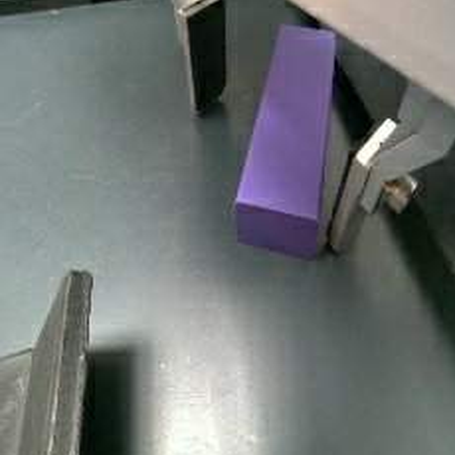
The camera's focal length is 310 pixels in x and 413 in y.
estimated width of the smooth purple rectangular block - 1.2 inches.
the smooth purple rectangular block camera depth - 4.6 inches.
